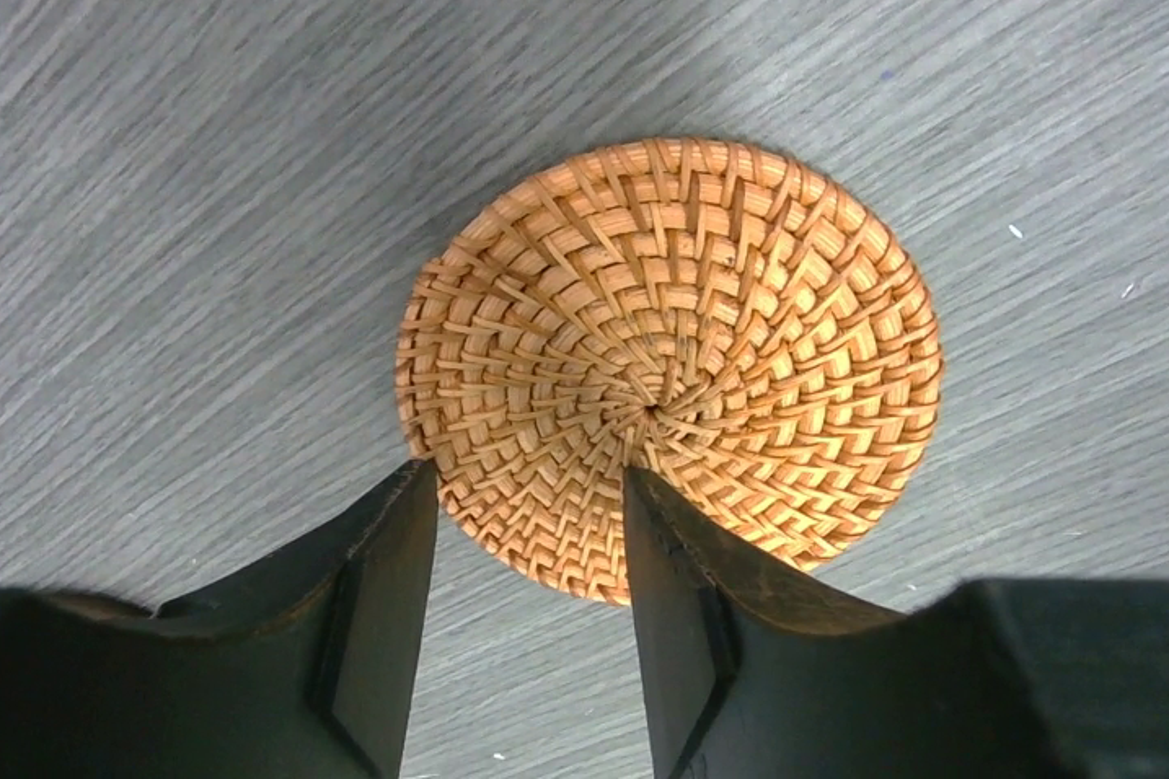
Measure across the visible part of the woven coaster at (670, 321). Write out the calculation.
Actual size ≈ 10.5 cm
Edge pixels: (402, 415), (932, 317)
Size in the image = √((932 - 402)² + (415 - 317)²) = 539 px
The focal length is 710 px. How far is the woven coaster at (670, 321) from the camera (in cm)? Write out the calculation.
Distance = focal length · actual size / size in the image = 710 · 10.5 / 539 = 13.8 cm
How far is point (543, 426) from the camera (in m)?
0.148
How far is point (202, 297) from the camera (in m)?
0.146
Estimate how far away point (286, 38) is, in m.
0.119
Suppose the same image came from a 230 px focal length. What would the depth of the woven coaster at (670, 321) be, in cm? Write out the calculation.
Distance = focal length · actual size / size in the image = 230 · 10.5 / 539 = 4.5 cm
